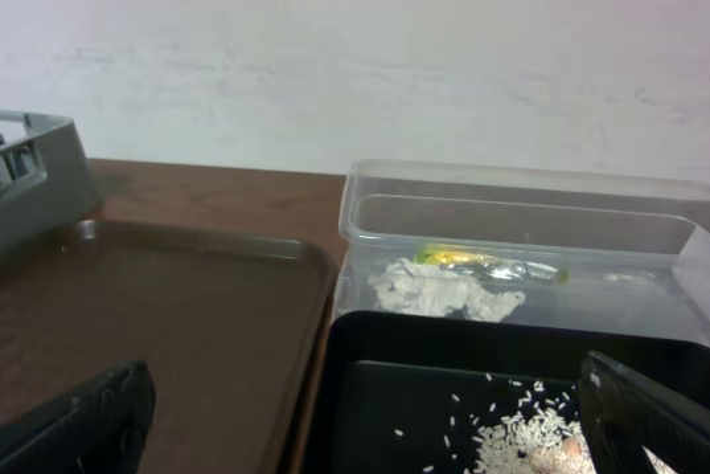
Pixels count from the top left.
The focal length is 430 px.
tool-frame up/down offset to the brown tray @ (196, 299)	down by 131 mm
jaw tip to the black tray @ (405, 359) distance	232 mm
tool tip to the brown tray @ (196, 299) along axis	240 mm
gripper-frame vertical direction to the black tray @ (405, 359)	down
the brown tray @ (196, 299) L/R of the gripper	left
